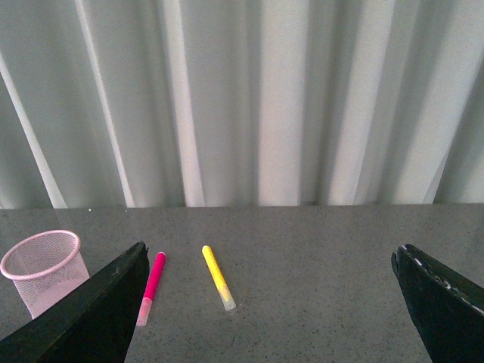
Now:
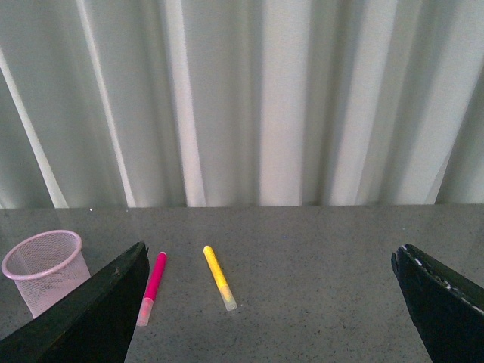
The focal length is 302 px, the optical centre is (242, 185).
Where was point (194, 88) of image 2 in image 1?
[193, 88]
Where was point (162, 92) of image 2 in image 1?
[161, 92]
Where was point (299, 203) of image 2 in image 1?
[297, 203]
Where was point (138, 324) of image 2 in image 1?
[138, 324]
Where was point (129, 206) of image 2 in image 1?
[128, 206]
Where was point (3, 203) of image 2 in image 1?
[1, 203]
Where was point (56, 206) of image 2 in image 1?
[55, 207]
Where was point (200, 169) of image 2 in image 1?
[199, 169]
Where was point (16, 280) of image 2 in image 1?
[14, 280]
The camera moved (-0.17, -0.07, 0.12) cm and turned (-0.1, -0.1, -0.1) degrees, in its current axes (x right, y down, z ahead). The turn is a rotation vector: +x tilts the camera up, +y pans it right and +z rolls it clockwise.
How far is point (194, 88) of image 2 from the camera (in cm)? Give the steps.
In image 1: (193, 88)
Lens distortion: small
Without the rotation = (193, 88) rotated by (0.1, 0.1, 0.1) degrees = (194, 87)
Shift in y = 87 - 88 = -1 px, too small to triangulate
Depth by eye ≈ 52.9 cm
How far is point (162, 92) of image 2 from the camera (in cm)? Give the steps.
In image 1: (161, 92)
Lens distortion: small
Without the rotation = (161, 92) rotated by (0.1, 0.1, 0.1) degrees = (162, 91)
Shift in y = 91 - 92 = -1 px, too small to triangulate
Depth by eye ≈ 58.4 cm
